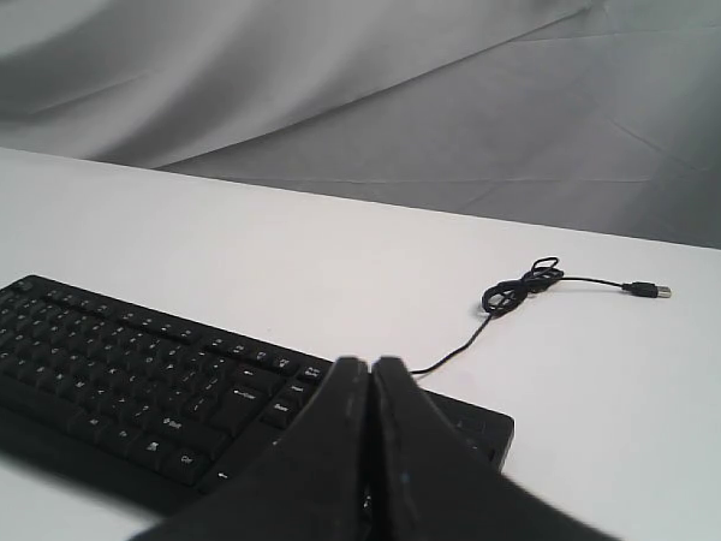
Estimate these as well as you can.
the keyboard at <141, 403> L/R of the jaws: left
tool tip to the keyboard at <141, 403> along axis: 8.7 in
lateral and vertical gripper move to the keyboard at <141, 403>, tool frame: 5.4 in to the left / 5.4 in down
